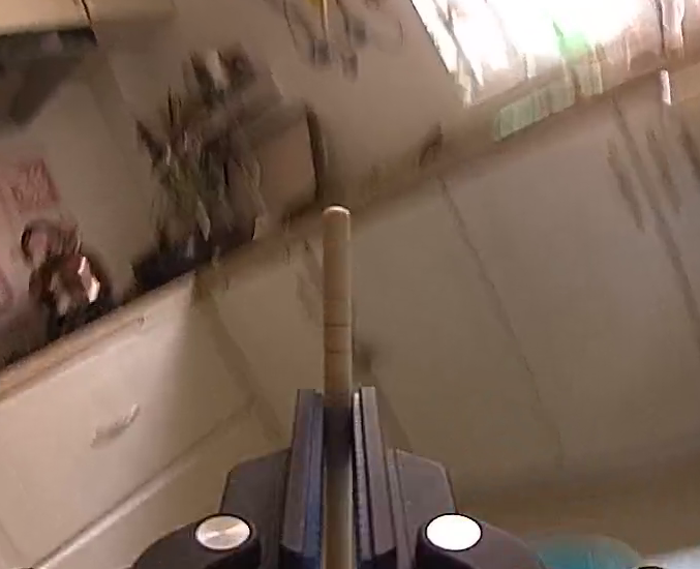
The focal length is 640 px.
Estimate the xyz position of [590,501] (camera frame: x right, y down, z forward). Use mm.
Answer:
(520, 472, 1254)

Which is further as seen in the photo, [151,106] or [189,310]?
[151,106]

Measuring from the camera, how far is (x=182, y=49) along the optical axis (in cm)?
210.8

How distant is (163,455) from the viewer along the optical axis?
144.4 centimetres

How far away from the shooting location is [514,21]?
5.394 feet

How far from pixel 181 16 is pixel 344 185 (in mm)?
872

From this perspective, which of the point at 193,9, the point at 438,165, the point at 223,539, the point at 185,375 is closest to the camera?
the point at 223,539

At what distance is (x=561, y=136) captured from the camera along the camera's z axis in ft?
3.61

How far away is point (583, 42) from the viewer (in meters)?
1.56

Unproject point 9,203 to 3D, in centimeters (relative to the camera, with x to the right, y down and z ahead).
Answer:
(-110.1, -25.3, 184.2)

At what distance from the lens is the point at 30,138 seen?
1961 mm

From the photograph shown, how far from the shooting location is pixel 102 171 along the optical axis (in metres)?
2.17

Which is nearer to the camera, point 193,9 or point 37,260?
point 37,260

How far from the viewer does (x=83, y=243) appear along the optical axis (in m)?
2.04

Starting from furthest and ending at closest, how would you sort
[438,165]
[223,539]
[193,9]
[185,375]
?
[193,9] > [185,375] > [438,165] > [223,539]

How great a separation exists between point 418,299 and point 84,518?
87.4 cm

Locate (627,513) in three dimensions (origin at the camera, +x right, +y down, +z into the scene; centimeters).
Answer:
(56.6, 47.3, 115.7)

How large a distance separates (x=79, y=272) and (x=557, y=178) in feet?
4.11

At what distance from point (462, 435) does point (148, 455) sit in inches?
29.09

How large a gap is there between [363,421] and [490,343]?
125.5 centimetres

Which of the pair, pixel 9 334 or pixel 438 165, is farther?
pixel 9 334

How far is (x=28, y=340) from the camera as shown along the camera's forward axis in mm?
1768

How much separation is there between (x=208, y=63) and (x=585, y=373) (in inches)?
59.73
